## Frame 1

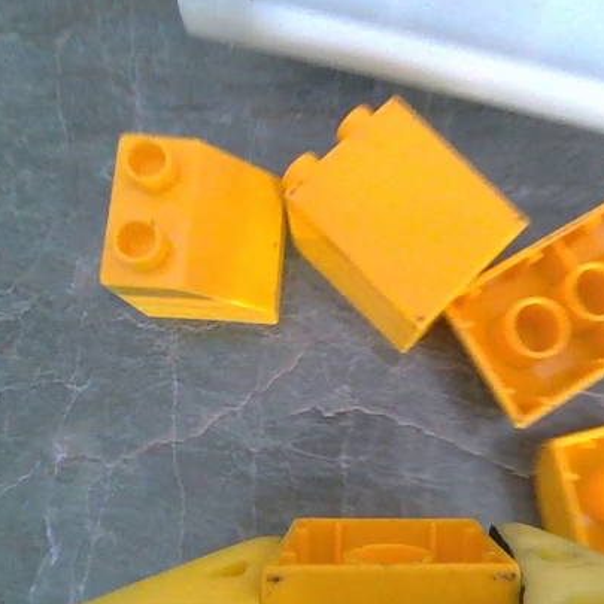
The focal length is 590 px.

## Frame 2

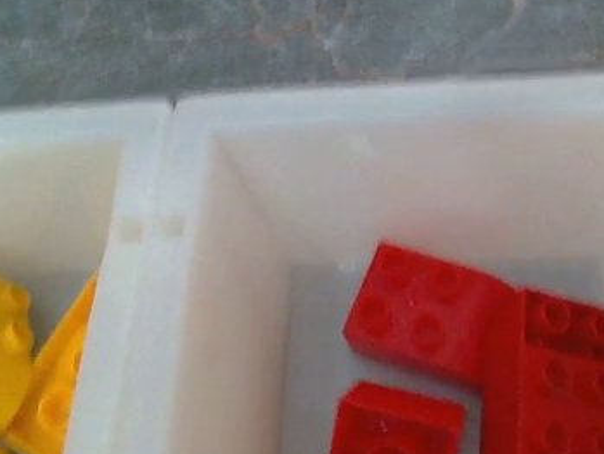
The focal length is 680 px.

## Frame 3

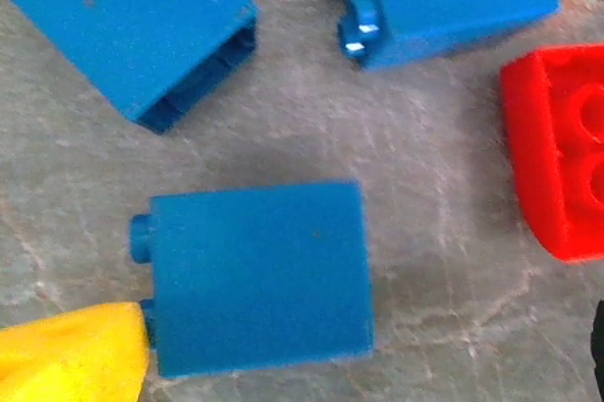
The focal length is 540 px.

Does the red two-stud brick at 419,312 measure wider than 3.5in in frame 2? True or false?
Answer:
false
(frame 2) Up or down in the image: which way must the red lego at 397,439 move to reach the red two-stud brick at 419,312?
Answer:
up
